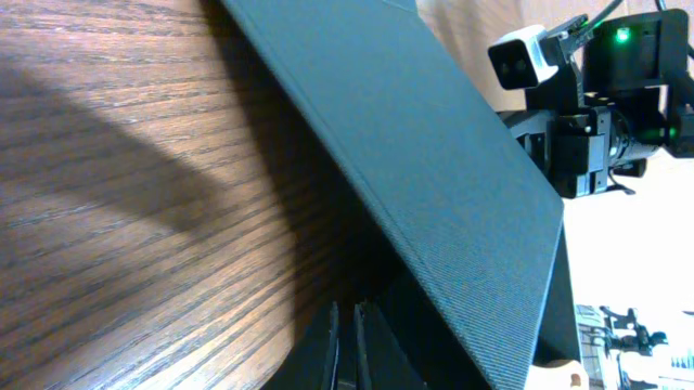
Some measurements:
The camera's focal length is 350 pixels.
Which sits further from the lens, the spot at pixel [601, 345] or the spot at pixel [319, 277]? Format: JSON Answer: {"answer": "spot at pixel [601, 345]"}
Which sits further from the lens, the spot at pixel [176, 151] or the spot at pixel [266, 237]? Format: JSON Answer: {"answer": "spot at pixel [266, 237]"}
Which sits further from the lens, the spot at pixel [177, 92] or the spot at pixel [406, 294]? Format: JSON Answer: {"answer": "spot at pixel [406, 294]"}
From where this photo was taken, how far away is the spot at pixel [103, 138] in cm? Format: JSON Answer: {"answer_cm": 9.4}
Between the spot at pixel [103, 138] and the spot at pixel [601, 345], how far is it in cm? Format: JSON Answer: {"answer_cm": 262.7}
